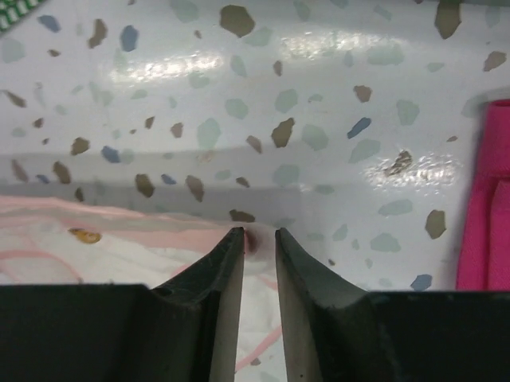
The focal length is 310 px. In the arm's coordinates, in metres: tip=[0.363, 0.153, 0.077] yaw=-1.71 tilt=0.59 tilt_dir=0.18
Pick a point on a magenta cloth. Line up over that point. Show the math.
Magenta cloth: at (484, 260)
Going straight down, the gripper lands at: (280, 191)
Gap right in the picture ≈ 0.126 m
Gap up in the picture ≈ -0.032 m
Picture right, in the arm's axes = (cos(yaw), sin(yaw)) = (cos(-1.71), sin(-1.71)) = (-0.139, -0.990)
Picture up, in the arm's axes = (-sin(yaw), cos(yaw)) = (0.990, -0.139)
Move = gap right × picture right + gap up × picture up = 0.126 × (-0.139, -0.990) + (-0.032) × (0.990, -0.139) = (-0.049, -0.120) m
Target = tip + move = (0.363, 0.153) + (-0.049, -0.120) = (0.314, 0.033) m
Distance to move = √((-0.049)² + (-0.120)²) = 0.130 m
Already lined up (within 0.02 m)? 0.130 ≥ 0.02, so no
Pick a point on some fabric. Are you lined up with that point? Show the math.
Fabric: at (56, 242)
Going straight down, the gripper lands at: (280, 191)
Gap right in the picture ≈ -0.198 m
Gap up in the picture ≈ -0.059 m
Picture right, in the arm's axes = (cos(yaw), sin(yaw)) = (cos(-1.71), sin(-1.71)) = (-0.139, -0.990)
Picture up, in the arm's axes = (-sin(yaw), cos(yaw)) = (0.990, -0.139)
Move = gap right × picture right + gap up × picture up = -0.198 × (-0.139, -0.990) + (-0.059) × (0.990, -0.139) = (-0.031, 0.204) m
Target = tip + move = (0.363, 0.153) + (-0.031, 0.204) = (0.332, 0.357) m
Distance to move = √((-0.031)² + 0.204²) = 0.206 m
Lined up (within 0.02 m)? 0.206 ≥ 0.02, so no
